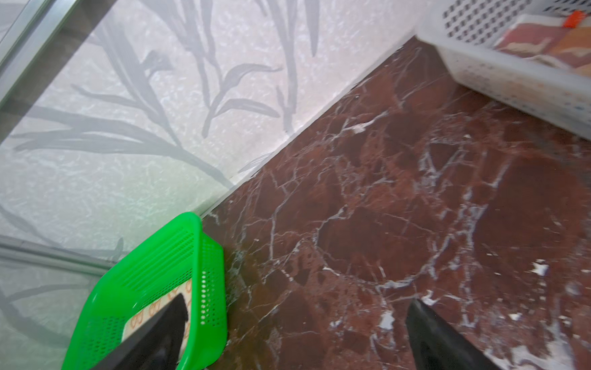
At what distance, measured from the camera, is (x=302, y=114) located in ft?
1.751

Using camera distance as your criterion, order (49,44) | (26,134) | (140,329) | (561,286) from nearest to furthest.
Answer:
1. (140,329)
2. (561,286)
3. (49,44)
4. (26,134)

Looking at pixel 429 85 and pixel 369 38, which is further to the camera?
pixel 369 38

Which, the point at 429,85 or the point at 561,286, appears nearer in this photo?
the point at 561,286

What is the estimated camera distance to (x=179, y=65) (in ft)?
1.308

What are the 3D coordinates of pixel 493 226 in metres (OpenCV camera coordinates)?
(0.223, 0.044, 0.255)

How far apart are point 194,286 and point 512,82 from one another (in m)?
0.466

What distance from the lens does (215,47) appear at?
39.9 centimetres

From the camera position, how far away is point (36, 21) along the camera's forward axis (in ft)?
0.958

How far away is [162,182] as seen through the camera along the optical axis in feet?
1.734

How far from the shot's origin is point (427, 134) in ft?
1.135

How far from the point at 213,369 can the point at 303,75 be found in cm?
53.0

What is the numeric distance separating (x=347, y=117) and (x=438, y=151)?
7.27 inches

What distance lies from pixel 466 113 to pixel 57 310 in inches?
34.30

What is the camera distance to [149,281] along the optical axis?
534 millimetres

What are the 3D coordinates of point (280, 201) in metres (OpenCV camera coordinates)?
(-0.030, 0.031, 0.455)

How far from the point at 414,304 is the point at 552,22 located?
1.460 ft

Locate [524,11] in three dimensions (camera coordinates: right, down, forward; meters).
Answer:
(0.335, -0.236, 0.330)

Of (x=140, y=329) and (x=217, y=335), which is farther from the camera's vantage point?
(x=217, y=335)

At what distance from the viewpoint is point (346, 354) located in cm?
27.9

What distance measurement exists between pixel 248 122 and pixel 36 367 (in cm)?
60.7

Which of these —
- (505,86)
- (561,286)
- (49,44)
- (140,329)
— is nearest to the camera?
(140,329)

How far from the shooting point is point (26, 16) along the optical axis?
0.942 ft
